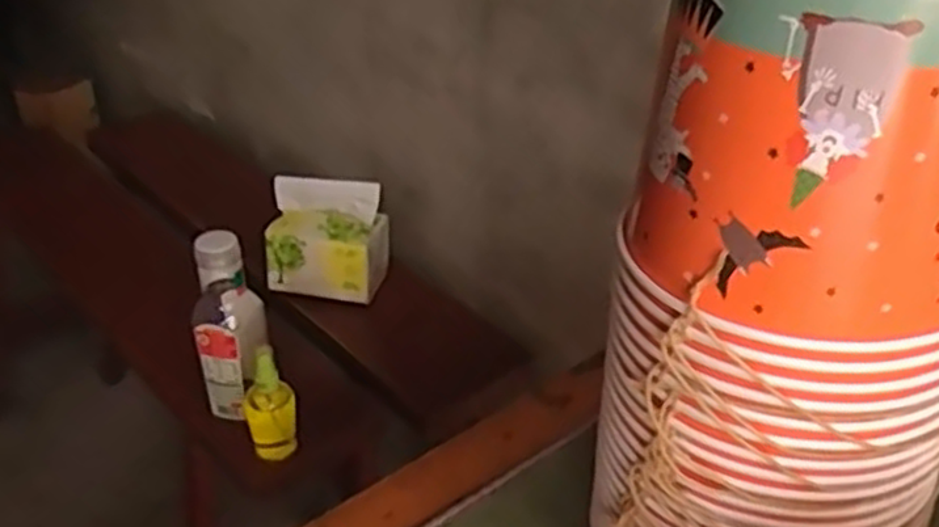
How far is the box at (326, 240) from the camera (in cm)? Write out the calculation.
Opposite edges: (326, 178), (326, 298)
True size ≈ 14.5 cm
Size in the image = 298 - 178 = 120 px
Focal length ≈ 870 px
Depth = focal length · true size / size in the image = 870 · 14.5 / 120 = 105.1 cm
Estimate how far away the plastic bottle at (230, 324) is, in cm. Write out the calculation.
Opposite edges: (217, 228), (241, 420)
True size ≈ 18.9 cm
Size in the image = √((241 - 217)² + (420 - 228)²) = 193 px
Depth = focal length · true size / size in the image = 870 · 18.9 / 193 = 85.2 cm
